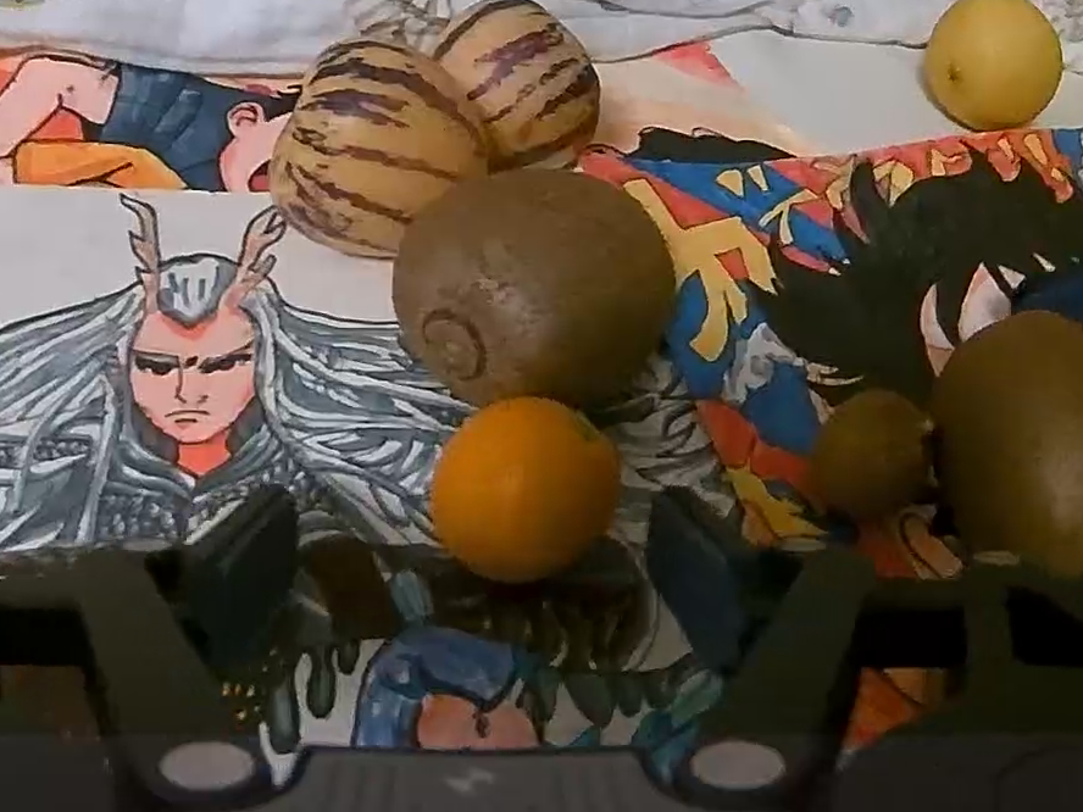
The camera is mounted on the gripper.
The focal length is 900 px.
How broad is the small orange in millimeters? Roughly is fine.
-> 33 millimetres.
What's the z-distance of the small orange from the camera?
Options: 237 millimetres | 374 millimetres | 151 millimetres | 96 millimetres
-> 151 millimetres
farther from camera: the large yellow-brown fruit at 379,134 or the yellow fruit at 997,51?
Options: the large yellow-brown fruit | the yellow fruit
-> the yellow fruit
